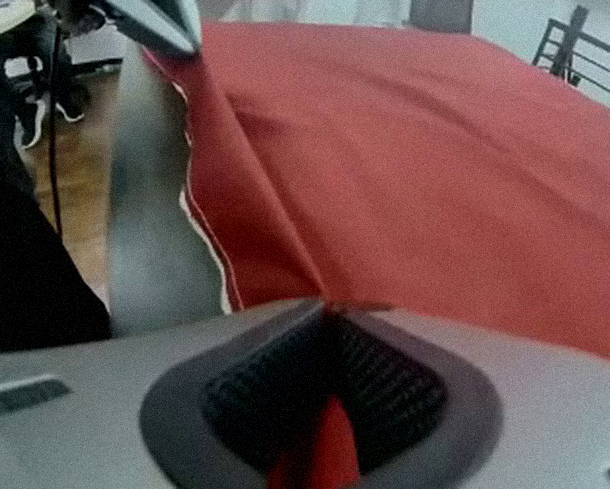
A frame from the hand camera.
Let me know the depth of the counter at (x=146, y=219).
232 mm.

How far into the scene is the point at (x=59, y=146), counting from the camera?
1343 mm.

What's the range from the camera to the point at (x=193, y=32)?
222 mm.

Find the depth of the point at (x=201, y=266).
213 mm.

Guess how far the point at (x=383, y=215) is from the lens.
249 mm.

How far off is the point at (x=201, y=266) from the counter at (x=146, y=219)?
68 mm.

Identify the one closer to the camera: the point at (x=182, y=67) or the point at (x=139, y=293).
The point at (x=139, y=293).

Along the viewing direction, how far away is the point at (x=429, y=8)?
1365 mm.

